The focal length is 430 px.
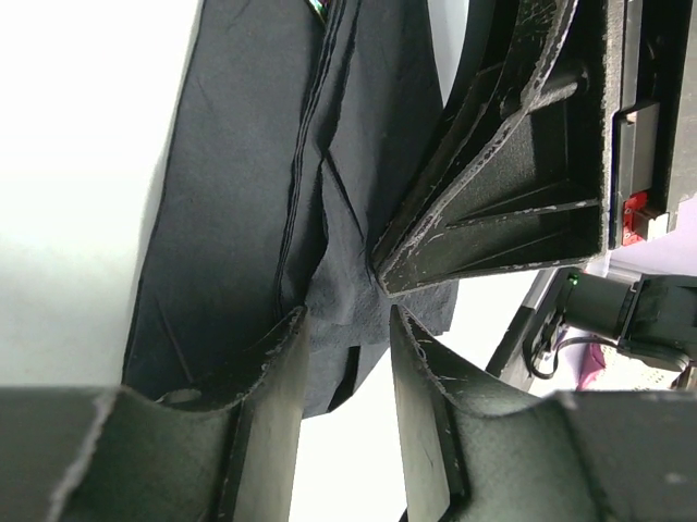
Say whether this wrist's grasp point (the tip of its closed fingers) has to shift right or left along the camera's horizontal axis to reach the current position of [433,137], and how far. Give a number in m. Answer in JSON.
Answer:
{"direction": "right", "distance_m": 0.034}

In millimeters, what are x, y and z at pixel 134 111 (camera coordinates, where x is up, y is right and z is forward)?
(34, -48, 94)

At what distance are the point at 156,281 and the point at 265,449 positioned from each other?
52mm

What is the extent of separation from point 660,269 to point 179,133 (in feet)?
2.728

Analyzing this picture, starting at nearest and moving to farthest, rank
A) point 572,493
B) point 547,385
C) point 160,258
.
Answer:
point 572,493 < point 160,258 < point 547,385

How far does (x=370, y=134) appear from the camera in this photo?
15.2cm

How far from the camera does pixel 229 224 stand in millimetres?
120

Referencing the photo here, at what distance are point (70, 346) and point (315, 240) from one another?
77 mm

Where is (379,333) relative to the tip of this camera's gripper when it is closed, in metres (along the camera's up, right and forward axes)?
(-0.012, 0.014, 0.035)

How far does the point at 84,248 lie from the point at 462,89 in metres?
0.134

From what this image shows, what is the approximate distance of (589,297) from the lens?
446mm

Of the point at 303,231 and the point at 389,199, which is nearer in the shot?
the point at 303,231

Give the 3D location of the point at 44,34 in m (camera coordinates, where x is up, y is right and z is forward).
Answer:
(0.043, -0.057, 0.078)

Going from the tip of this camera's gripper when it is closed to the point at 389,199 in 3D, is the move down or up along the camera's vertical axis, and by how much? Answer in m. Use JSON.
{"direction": "up", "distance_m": 0.043}

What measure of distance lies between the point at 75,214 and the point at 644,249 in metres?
0.841

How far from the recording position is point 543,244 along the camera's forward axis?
0.159 meters

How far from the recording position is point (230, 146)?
11.3cm

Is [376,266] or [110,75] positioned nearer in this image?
[110,75]

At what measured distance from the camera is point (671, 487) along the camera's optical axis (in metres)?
0.030

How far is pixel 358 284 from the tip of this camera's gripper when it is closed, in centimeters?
2.4

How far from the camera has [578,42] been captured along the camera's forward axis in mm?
117

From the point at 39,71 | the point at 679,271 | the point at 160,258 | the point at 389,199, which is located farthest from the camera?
the point at 679,271

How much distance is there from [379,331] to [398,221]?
50mm

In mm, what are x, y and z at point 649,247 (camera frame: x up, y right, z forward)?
(29, 502, 712)

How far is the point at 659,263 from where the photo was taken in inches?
27.98

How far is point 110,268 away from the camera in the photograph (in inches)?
3.89

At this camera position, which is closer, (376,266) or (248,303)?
(248,303)
